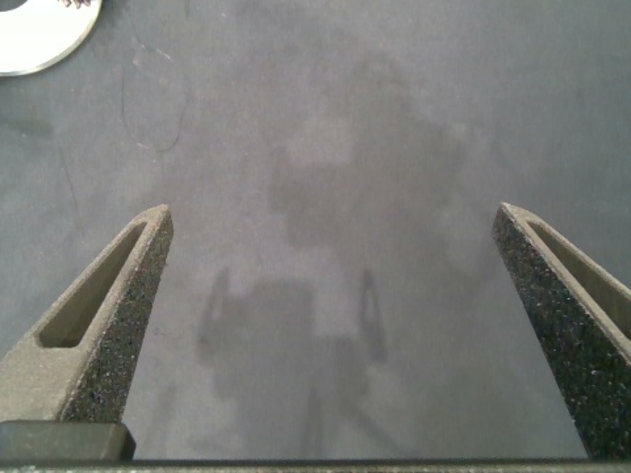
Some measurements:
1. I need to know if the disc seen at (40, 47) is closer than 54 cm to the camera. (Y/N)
Y.
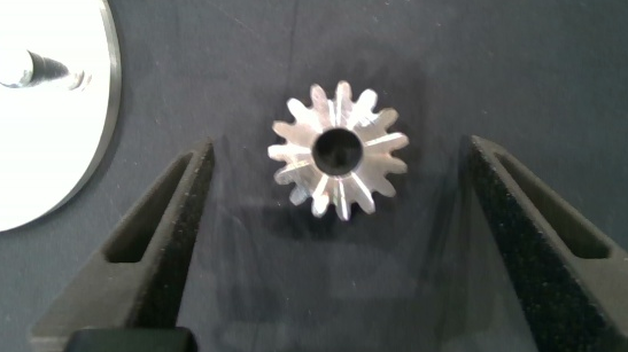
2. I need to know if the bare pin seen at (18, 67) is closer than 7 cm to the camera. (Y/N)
N.
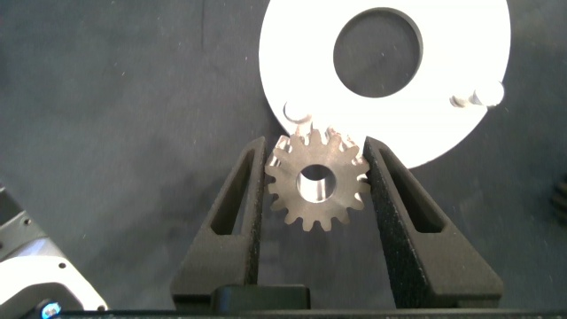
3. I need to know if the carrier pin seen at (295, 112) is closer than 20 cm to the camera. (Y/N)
Y.
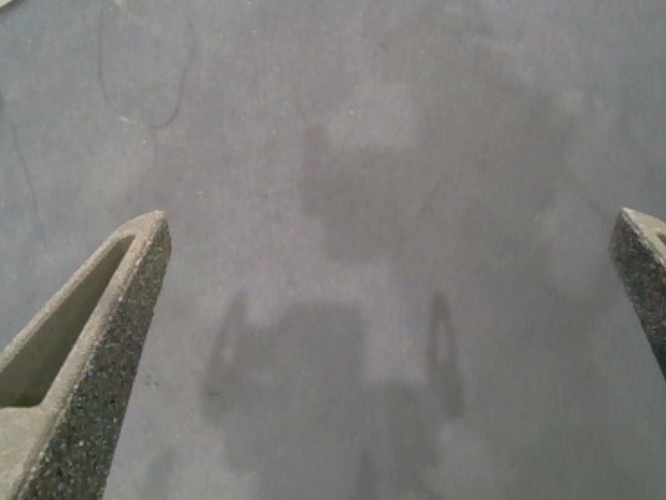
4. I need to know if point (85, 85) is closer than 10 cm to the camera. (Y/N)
N.
